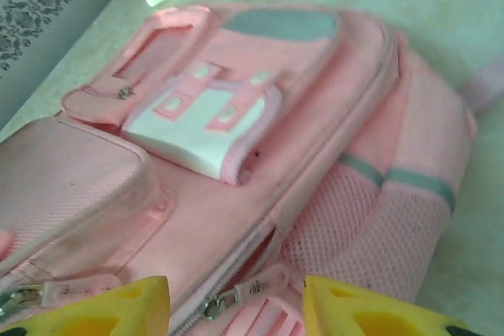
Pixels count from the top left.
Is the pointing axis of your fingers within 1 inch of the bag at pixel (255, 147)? Yes.
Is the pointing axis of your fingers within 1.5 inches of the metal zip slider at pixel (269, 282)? No.
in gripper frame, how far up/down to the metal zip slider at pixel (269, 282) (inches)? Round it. 2 inches down.
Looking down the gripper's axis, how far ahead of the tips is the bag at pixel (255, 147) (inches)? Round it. 5 inches.
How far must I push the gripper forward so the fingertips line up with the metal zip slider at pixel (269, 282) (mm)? 59 millimetres.
